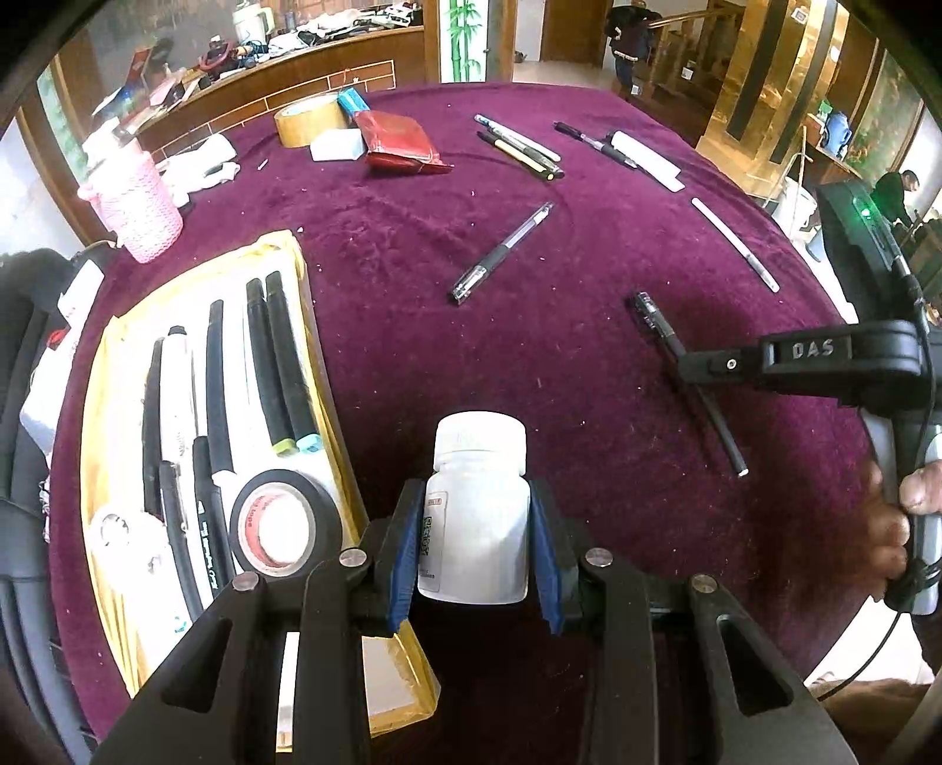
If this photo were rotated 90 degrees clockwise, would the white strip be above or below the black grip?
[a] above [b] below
b
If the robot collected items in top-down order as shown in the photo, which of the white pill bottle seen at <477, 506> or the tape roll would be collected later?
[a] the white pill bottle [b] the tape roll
a
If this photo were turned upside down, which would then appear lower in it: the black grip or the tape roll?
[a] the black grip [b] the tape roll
b
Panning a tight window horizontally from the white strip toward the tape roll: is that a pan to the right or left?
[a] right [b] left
b
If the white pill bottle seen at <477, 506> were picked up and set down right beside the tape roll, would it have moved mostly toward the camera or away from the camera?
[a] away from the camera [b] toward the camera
a
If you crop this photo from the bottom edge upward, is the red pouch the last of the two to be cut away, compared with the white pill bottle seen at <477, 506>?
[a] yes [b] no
a
